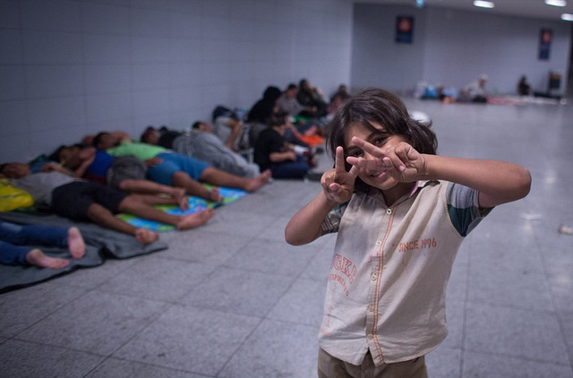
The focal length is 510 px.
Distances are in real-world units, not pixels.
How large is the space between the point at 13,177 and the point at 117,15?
2.43 metres

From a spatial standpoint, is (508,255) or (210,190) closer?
(508,255)

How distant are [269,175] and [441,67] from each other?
15189 millimetres

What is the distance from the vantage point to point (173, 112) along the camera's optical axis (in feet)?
23.8

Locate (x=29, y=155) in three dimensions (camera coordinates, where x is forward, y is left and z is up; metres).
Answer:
(5.09, 2.54, 0.33)

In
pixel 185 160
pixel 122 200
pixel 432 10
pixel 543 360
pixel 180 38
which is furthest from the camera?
pixel 432 10

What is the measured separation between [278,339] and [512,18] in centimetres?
2041

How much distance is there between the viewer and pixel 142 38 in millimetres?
6520

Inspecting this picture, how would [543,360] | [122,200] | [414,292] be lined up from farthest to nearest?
[122,200] > [543,360] > [414,292]

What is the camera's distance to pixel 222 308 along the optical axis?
119 inches

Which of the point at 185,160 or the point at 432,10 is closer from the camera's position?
the point at 185,160

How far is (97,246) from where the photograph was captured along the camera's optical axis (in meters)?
3.81

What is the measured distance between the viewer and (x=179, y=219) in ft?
14.3

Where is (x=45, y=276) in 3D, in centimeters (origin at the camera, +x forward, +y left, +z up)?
(333, 157, -57)

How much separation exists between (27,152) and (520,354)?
4.64 metres

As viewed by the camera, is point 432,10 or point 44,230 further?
point 432,10

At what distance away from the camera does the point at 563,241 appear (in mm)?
4246

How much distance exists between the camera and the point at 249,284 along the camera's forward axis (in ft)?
11.0

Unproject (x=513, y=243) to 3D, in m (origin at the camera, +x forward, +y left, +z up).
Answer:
(4.18, -1.85, -0.44)

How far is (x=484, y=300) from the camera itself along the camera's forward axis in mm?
3137

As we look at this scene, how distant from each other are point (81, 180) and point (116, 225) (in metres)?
0.89

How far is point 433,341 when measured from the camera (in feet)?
4.30

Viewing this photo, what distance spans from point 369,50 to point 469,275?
16.1 meters
